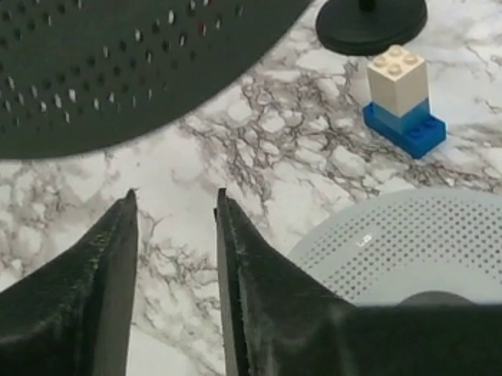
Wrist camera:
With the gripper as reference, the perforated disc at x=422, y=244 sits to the right.
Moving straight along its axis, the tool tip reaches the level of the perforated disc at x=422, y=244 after 0.08 m.
